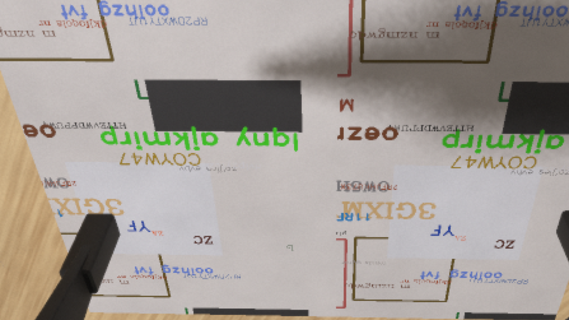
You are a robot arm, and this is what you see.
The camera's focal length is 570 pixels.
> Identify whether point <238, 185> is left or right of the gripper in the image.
left
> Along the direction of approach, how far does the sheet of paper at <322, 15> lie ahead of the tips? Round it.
6cm
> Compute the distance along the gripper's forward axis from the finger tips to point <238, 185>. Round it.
6cm
